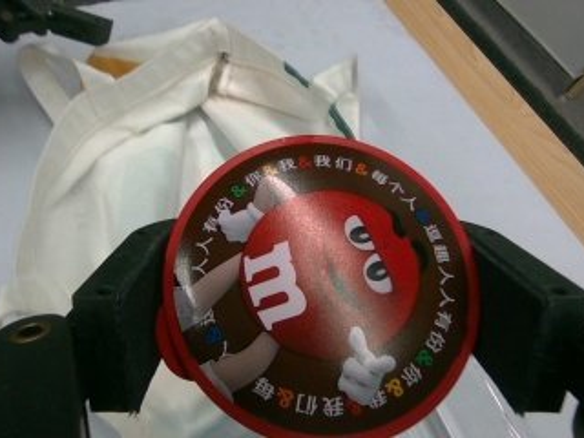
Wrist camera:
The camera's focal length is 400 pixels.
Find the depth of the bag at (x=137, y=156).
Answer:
31.9 centimetres
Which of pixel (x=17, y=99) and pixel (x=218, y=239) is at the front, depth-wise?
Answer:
Pixel (x=218, y=239)
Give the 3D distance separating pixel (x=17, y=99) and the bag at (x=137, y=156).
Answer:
16.2 centimetres
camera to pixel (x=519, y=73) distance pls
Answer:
132.5 centimetres
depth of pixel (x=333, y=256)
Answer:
8.5 centimetres
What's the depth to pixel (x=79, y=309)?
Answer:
6.4 centimetres
